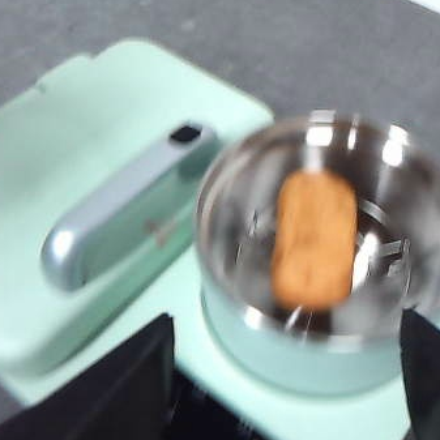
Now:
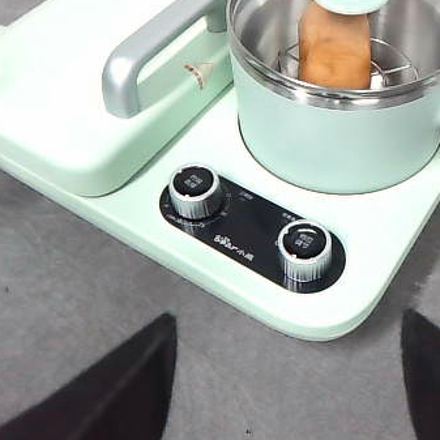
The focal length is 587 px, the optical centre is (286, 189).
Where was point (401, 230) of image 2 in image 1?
out of view
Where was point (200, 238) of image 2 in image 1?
out of view
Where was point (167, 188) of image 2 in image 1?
hidden
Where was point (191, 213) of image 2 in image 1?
hidden
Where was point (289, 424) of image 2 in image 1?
out of view
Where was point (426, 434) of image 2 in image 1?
on the gripper
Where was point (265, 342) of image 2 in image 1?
out of view
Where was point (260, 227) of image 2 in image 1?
out of view
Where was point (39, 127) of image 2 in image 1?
out of view
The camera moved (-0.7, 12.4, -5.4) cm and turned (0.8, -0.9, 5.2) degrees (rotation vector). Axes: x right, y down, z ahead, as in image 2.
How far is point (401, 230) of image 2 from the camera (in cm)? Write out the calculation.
Match in image 1: out of view, so can't triangulate
Depth ≈ 38.1 cm
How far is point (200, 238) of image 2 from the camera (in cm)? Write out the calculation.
Match in image 1: out of view, so can't triangulate
Depth ≈ 37.6 cm
